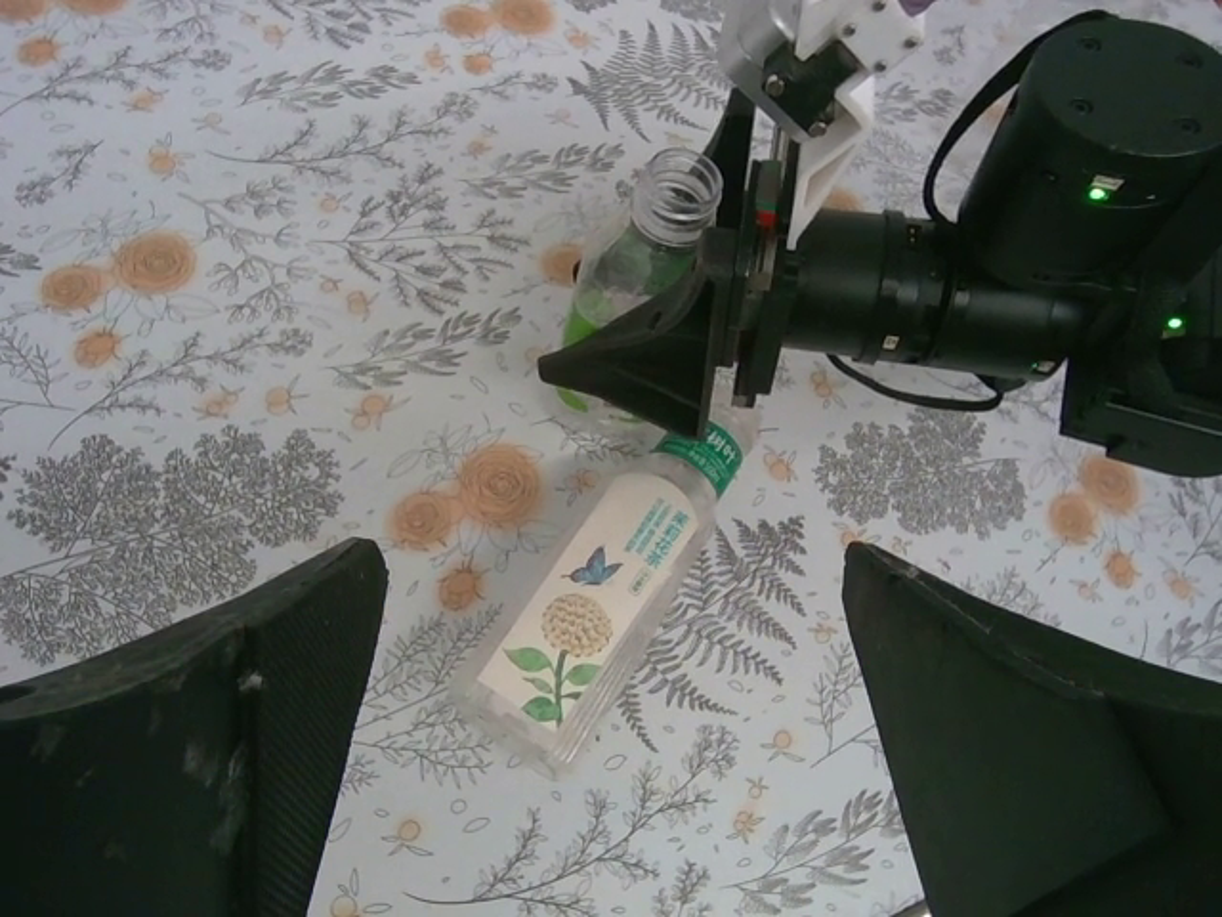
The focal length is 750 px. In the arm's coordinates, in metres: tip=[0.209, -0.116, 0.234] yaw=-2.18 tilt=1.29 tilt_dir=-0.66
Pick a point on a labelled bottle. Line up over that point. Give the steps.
Labelled bottle: pixel (592, 631)
Going straight down, the gripper lands at: (540, 668)
Offset right in the image ≈ 0.020 m
Offset up in the image ≈ 0.015 m
Image right, in the arm's axes = (cos(yaw), sin(yaw)) = (cos(-2.18), sin(-2.18)) = (-0.572, -0.820)
Image up, in the arm's axes = (-sin(yaw), cos(yaw)) = (0.820, -0.572)
Move = offset right * image right + offset up * image up = 0.020 * (-0.572, -0.820) + 0.015 * (0.820, -0.572) = (0.001, -0.025) m
Target = tip + move = (0.209, -0.116) + (0.001, -0.025) = (0.210, -0.141) m
Length of the move = sqrt(0.001^2 + (-0.025)^2) = 0.025 m
Lined up to begin with (within 0.02 m)? 0.025 >= 0.02, so no
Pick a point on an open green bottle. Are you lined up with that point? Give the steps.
Open green bottle: pixel (621, 283)
Going straight down, the gripper lands at: (540, 668)
Offset right in the image ≈ 0.024 m
Offset up in the image ≈ 0.157 m
Image right, in the arm's axes = (cos(yaw), sin(yaw)) = (cos(-2.18), sin(-2.18)) = (-0.572, -0.820)
Image up, in the arm's axes = (-sin(yaw), cos(yaw)) = (0.820, -0.572)
Move = offset right * image right + offset up * image up = 0.024 * (-0.572, -0.820) + 0.157 * (0.820, -0.572) = (0.115, -0.109) m
Target = tip + move = (0.209, -0.116) + (0.115, -0.109) = (0.324, -0.225) m
Length of the move = sqrt(0.115^2 + (-0.109)^2) = 0.158 m
Lined up (within 0.02 m)? 0.158 >= 0.02, so no
